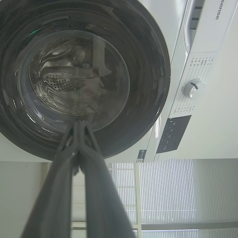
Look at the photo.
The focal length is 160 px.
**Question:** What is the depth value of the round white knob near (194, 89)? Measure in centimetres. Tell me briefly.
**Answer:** Around 49.3 cm.

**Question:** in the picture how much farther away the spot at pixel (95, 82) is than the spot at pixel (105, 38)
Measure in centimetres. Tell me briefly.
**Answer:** by 9.5 cm

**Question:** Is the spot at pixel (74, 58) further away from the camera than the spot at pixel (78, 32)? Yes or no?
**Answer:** Yes.

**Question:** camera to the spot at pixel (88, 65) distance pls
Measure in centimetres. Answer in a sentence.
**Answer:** The camera is 44.0 cm from the spot at pixel (88, 65).

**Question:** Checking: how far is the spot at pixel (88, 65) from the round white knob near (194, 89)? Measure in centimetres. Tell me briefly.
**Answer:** Roughly 29.9 cm in a straight line.

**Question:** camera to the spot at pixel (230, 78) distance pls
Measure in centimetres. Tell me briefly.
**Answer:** Around 56.0 cm.

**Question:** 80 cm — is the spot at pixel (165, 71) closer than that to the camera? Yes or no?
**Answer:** Yes.

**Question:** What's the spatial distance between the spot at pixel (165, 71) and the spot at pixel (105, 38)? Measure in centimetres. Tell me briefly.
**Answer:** Estimated: 16.2 cm.

